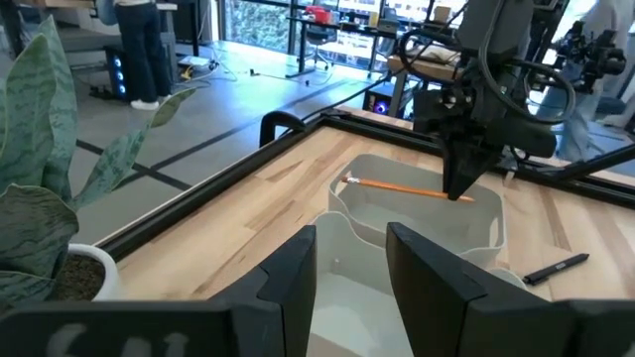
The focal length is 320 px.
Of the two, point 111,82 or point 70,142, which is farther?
point 111,82

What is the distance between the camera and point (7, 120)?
0.506 ft

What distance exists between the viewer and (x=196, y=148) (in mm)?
2493

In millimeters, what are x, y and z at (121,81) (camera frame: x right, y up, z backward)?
(-1922, 965, -3071)

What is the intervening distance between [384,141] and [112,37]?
3.473m

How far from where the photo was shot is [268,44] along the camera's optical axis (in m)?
5.149

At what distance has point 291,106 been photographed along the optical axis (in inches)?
143.25

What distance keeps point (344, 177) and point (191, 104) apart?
10.801 feet

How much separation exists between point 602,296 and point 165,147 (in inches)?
102.23

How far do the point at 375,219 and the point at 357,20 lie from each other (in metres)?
4.558

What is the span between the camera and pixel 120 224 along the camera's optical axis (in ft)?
5.298

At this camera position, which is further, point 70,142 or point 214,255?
point 214,255

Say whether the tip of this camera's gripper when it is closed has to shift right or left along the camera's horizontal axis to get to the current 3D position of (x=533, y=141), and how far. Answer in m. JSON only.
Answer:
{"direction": "right", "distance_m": 0.198}

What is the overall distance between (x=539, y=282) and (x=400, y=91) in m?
2.017

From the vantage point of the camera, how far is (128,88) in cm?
309.5

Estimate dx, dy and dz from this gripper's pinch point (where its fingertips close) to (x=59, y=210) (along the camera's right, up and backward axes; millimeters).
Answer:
(-149, 4, -59)

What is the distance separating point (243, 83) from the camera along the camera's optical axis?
13.780ft

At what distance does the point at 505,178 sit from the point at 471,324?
682mm

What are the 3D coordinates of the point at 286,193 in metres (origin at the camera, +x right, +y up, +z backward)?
(-0.054, -0.019, -0.500)

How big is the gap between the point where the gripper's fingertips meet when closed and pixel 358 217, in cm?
35.9

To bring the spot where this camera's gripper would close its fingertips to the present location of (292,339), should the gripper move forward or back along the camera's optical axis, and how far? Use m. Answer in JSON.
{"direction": "back", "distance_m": 0.043}

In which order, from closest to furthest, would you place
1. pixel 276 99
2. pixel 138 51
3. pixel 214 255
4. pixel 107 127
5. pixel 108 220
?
pixel 214 255 < pixel 108 220 < pixel 107 127 < pixel 138 51 < pixel 276 99

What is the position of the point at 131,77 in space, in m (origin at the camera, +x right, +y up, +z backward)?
(-1.792, 0.985, -3.014)

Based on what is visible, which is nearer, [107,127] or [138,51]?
[107,127]

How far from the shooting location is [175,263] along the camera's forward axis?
0.351 meters

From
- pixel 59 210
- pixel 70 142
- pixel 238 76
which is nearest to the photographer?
pixel 59 210

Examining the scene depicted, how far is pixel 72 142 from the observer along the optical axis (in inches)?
8.68
